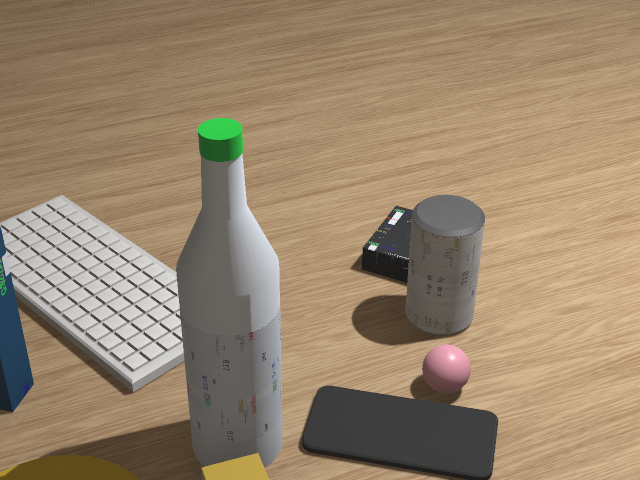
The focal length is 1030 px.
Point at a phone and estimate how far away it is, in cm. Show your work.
Pixel: (402, 432)
Opposite edges: (308, 418), (494, 447)
Size in the image = √((494 − 308)² + (447 − 418)²) = 188 px
Real size ≈ 15.8 cm
Distance from the camera = focal length × real size / size in the image = 1030 × 15.8 / 188 = 86.6 cm
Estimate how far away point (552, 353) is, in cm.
96.2
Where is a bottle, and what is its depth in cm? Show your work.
Pixel: (230, 312)
Opposite edges: (178, 294), (279, 292)
Size in the image = √((279 − 178)² + (294 − 292)²) = 101 px
Real size ≈ 7.4 cm
Distance from the camera = focal length × real size / size in the image = 1030 × 7.4 / 101 = 75.5 cm
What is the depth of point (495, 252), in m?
1.092
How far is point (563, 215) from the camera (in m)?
1.150
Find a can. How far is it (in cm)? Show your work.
Pixel: (444, 263)
Opposite edges: (437, 334), (450, 195)
Size in the image = √((450 − 437)² + (334 − 195)²) = 140 px
Real size ≈ 13.3 cm
Distance from the camera = focal length × real size / size in the image = 1030 × 13.3 / 140 = 97.8 cm
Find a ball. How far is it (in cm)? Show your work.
Pixel: (446, 368)
Opposite edges: (429, 351), (463, 385)
Size in the image = √((463 − 429)² + (385 − 351)²) = 48 px
Real size ≈ 4.1 cm
Distance from the camera = focal length × real size / size in the image = 1030 × 4.1 / 48 = 88.0 cm
